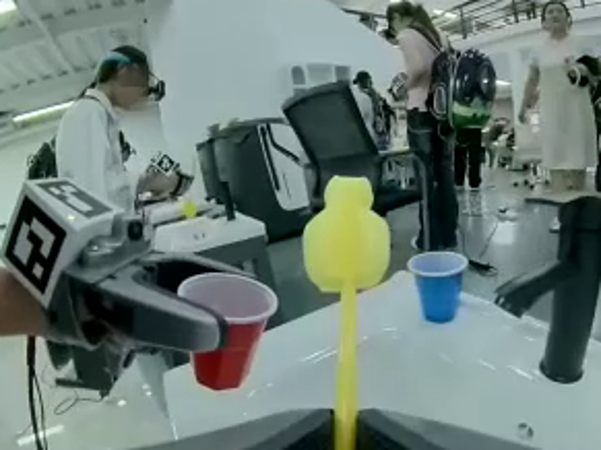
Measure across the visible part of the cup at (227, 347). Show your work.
Actual size ~ 9.5 cm
Endpoints: (227, 273), (227, 389)
Size in the image = 389 - 273 = 116 px
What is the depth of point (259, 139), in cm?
247.4
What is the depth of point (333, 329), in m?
0.430
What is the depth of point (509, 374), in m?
0.291
